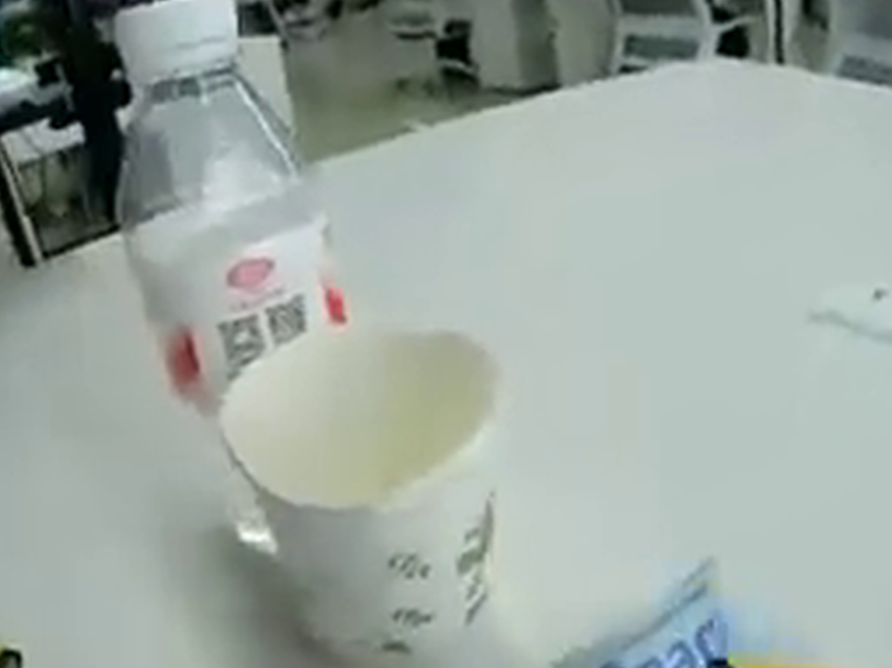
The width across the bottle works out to 52 mm.
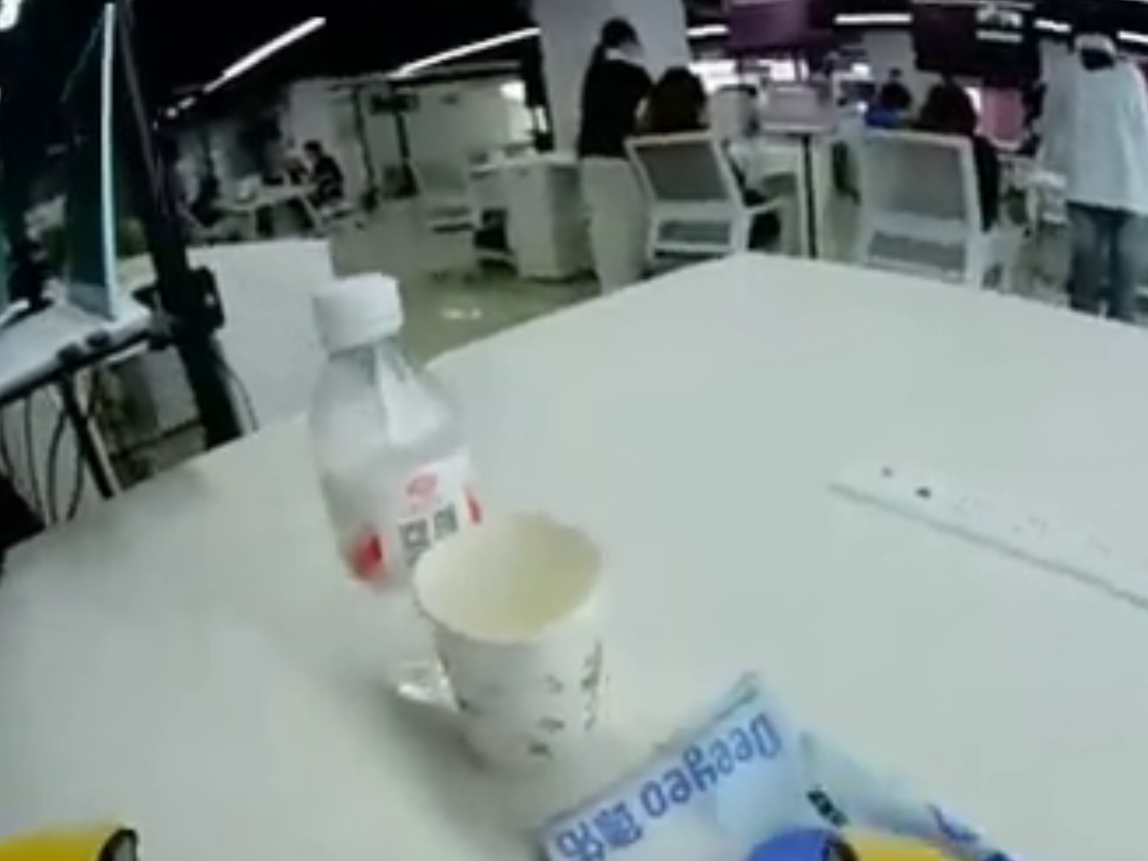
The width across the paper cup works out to 55 mm.
